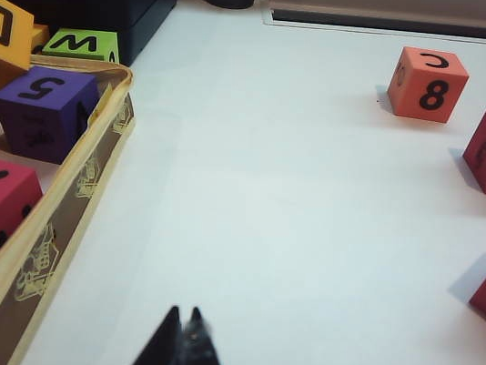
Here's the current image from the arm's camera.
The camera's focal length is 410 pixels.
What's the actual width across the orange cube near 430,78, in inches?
The real width of the orange cube near 430,78 is roughly 2.5 inches.
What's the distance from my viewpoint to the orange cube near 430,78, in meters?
The orange cube near 430,78 has a depth from the camera of 0.378 meters.
